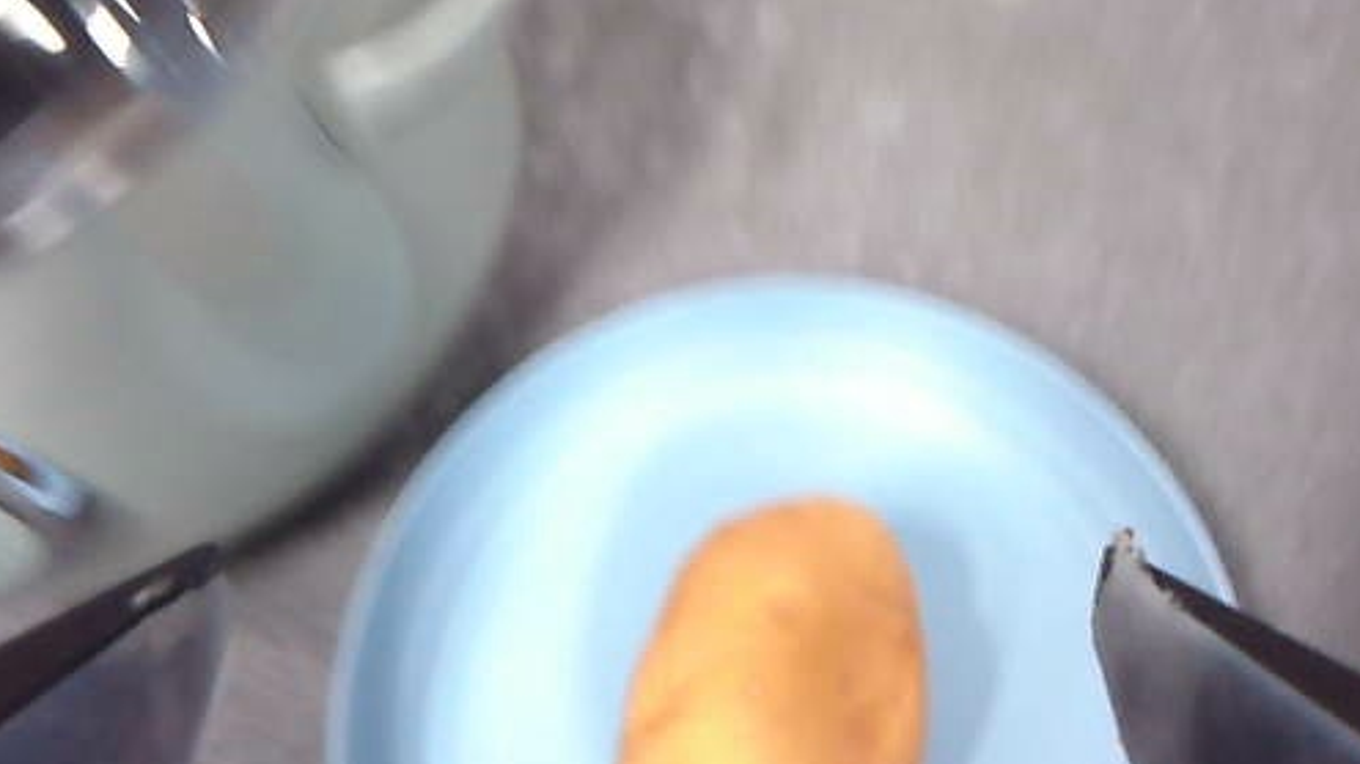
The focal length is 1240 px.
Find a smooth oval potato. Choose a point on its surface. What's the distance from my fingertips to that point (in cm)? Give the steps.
Where the fingertips would meet: at (666, 578), depth ≈ 13.4 cm
Smooth oval potato: at (776, 702), depth ≈ 23.5 cm
Ahead = object depth - fingertip depth = 23.5 - 13.4 = 10.1 cm
Right of the fingertips ≈ 2.1 cm
Down from the fingertips ≈ 4.3 cm
Total distance = √(ahead² + right² + down²) = √(10.1² + 2.1² + 4.3²) = 11.2 cm
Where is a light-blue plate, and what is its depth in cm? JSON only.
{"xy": [501, 611], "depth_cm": 31.4}
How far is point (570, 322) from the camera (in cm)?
36.0
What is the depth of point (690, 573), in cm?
25.9
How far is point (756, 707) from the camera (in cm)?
23.5
